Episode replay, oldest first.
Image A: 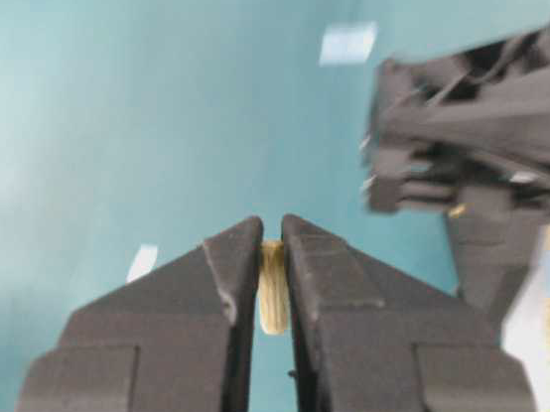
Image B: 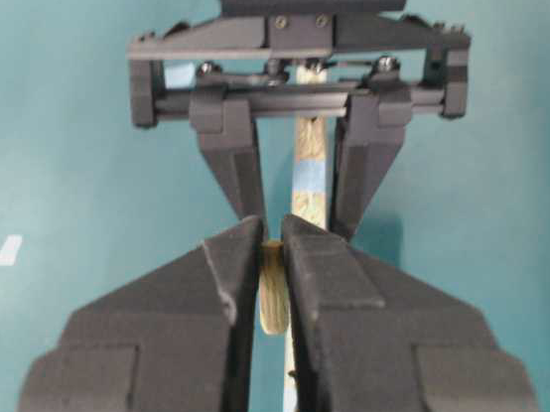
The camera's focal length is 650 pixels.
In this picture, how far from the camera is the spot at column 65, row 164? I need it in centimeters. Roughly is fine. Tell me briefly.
About 44 centimetres from the camera.

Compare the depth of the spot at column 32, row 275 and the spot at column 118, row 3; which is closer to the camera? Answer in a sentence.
The spot at column 32, row 275 is closer to the camera.

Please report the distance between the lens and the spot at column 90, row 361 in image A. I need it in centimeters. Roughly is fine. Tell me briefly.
Depth: 7 centimetres.

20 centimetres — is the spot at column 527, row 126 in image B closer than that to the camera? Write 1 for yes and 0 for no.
0

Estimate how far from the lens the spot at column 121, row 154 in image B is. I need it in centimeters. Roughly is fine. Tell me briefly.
43 centimetres from the camera.

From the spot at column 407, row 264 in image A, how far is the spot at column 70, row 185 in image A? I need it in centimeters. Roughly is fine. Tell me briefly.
Somewhere around 19 centimetres.

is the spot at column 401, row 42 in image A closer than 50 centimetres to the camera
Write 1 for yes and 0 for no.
1

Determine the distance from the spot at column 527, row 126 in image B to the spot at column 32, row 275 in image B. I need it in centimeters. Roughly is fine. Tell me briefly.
~32 centimetres

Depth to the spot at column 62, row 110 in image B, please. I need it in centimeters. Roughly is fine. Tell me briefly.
About 46 centimetres from the camera.

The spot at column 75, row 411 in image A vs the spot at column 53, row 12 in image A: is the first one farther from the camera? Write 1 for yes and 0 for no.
0

